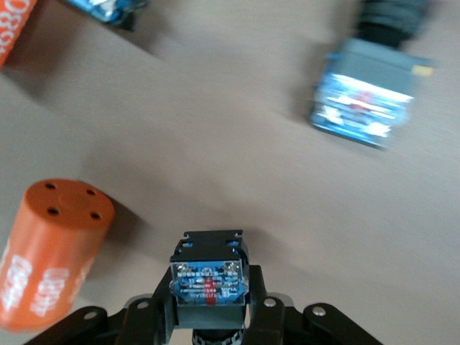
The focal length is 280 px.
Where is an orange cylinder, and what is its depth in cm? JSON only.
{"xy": [54, 251], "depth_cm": 14.1}
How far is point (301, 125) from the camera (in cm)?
15.0
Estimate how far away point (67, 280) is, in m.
0.154
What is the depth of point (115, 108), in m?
0.156
